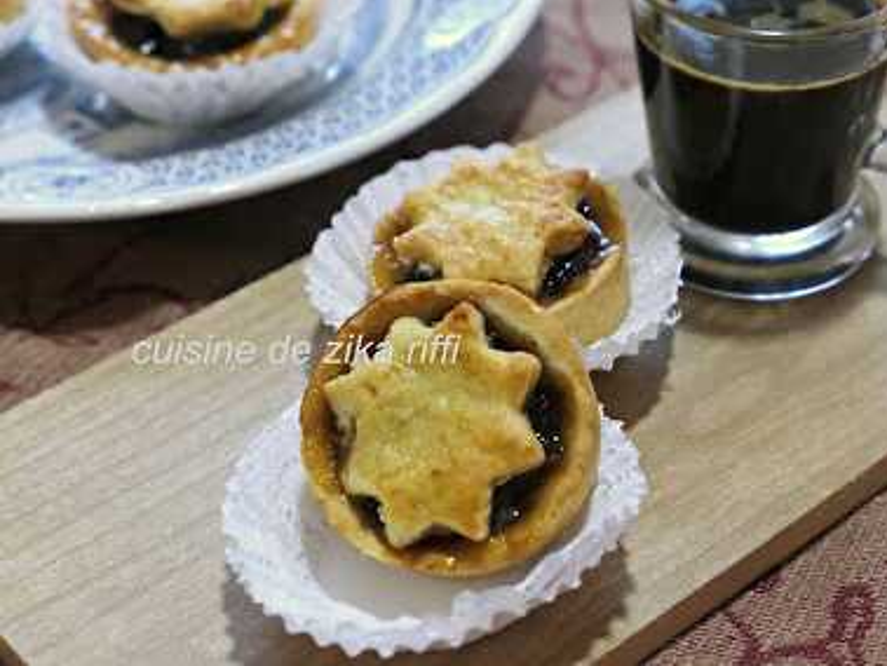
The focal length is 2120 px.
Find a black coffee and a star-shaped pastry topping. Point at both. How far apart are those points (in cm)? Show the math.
Black coffee: at (756, 120), depth ≈ 47.5 cm
Star-shaped pastry topping: at (437, 425), depth ≈ 40.1 cm
Gap in the image plane ≈ 9.1 cm
Depth gap = 47.5 − 40.1 = 7.4 cm
Straight-line distance = √(gap in the image plane² + depth gap²) = √(9.1² + 7.4²) = 11.7 cm
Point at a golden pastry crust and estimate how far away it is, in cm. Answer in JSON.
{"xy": [554, 479], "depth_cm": 40.1}
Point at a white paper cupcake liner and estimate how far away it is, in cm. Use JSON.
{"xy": [393, 594], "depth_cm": 40.2}
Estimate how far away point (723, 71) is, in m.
0.470
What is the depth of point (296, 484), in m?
0.416
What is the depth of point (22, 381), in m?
0.479
